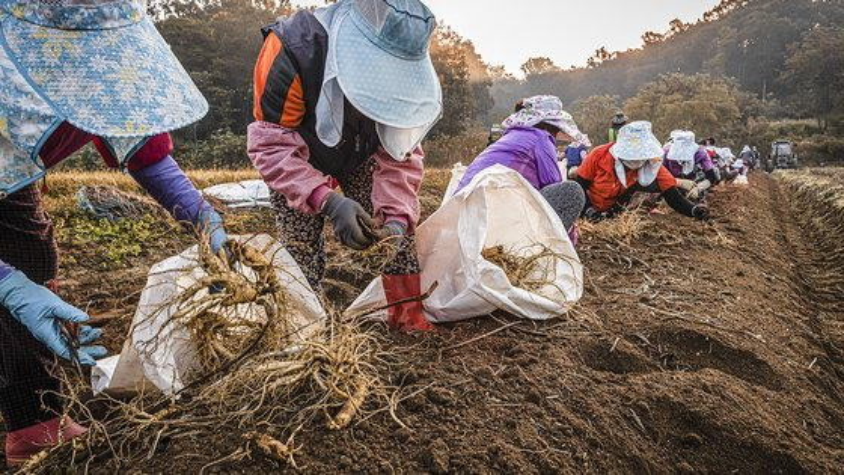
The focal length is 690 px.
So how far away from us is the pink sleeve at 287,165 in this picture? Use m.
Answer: I'd estimate 1.92 meters.
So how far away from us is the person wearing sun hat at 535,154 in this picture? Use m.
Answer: I'd estimate 2.97 meters.
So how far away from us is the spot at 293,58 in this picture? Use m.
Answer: I'd estimate 1.88 meters.
